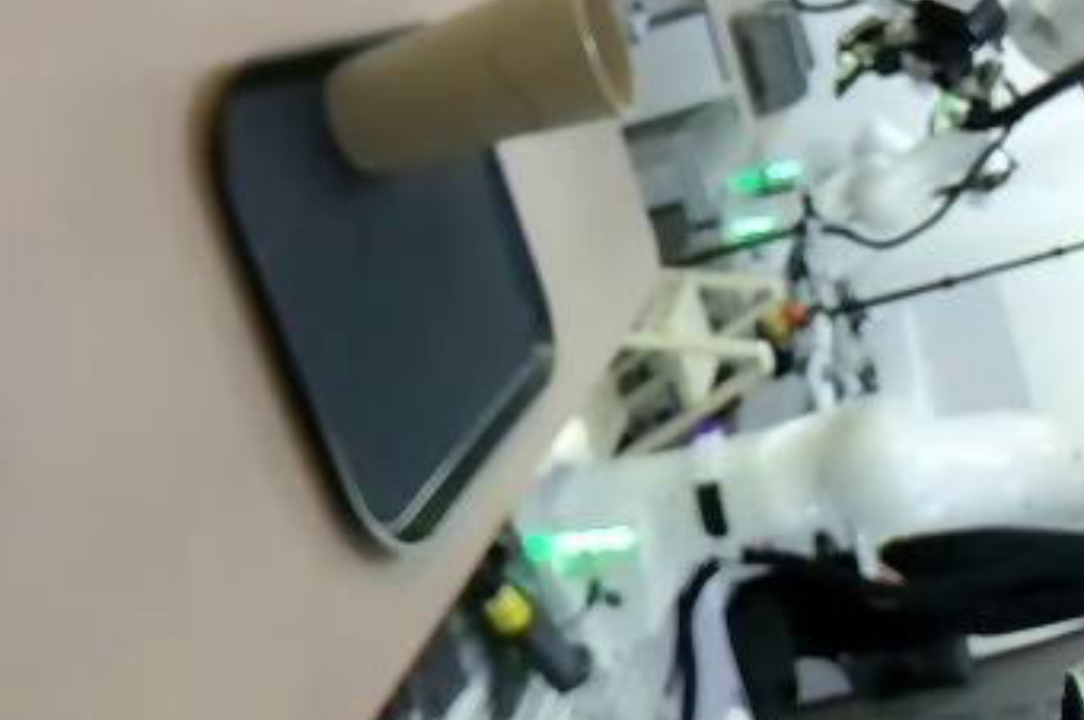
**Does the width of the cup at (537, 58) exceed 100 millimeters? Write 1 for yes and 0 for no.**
0

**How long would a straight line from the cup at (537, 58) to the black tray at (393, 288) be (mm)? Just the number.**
166

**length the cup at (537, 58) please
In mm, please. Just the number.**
171

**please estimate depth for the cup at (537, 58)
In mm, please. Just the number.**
573

